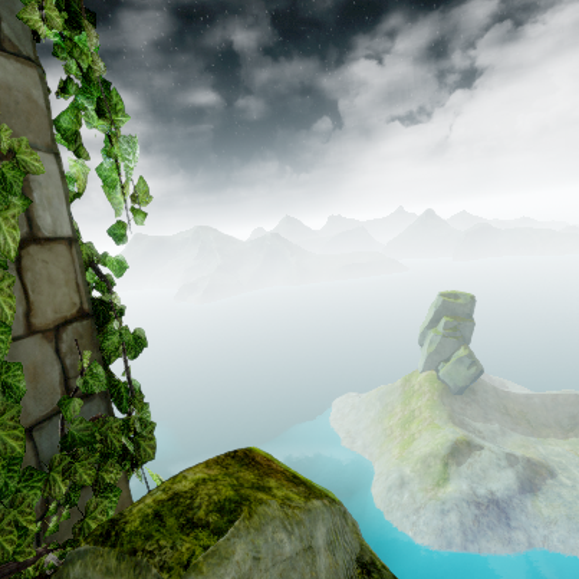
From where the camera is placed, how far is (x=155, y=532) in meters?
1.17

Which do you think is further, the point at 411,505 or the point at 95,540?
the point at 411,505

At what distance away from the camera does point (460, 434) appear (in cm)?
6839

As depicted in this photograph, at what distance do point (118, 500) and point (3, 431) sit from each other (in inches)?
36.6

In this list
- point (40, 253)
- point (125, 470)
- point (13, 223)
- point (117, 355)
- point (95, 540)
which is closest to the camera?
point (95, 540)

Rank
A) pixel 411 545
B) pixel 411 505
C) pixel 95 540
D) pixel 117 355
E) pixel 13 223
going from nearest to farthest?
pixel 95 540, pixel 13 223, pixel 117 355, pixel 411 545, pixel 411 505

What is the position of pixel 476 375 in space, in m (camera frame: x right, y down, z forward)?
(32.15, 15.32, 79.84)

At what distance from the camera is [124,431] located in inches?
80.7

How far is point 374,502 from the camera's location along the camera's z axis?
67.0 meters

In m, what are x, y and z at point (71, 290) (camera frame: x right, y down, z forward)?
(-0.96, 0.02, 1.99)

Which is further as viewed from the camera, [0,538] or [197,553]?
[0,538]

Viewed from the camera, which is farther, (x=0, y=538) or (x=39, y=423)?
(x=39, y=423)

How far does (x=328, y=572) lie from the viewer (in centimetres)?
146

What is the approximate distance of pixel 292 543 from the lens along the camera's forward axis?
1334 millimetres

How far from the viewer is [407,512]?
201 ft

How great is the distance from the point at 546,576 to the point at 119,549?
67122 mm

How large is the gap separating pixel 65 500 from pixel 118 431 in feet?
1.09

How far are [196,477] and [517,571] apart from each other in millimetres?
65797

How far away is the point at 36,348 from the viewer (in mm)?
1783

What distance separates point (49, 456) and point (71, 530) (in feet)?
1.18

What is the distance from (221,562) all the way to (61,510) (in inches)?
41.1

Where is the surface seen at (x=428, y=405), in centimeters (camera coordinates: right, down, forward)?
(2366, 2026, 7818)

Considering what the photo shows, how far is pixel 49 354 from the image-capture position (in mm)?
1844
